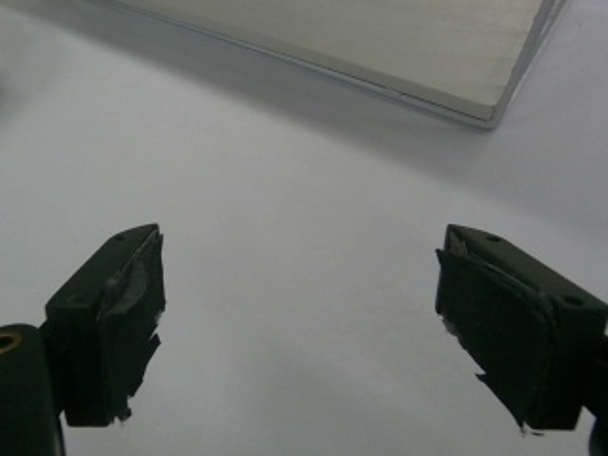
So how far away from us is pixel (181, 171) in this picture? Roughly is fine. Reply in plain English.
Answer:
Looking through the camera, pixel (181, 171) is about 233 mm away.
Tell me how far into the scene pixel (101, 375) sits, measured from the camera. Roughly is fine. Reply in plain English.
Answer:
Seen from the camera, pixel (101, 375) lies at a depth of 65 mm.
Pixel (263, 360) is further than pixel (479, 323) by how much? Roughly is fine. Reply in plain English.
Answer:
The distance from the camera to pixel (263, 360) exceeds that to pixel (479, 323) by 87 mm.
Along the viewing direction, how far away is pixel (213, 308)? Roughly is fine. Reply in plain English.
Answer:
From where the picture was taken, pixel (213, 308) is about 188 mm away.
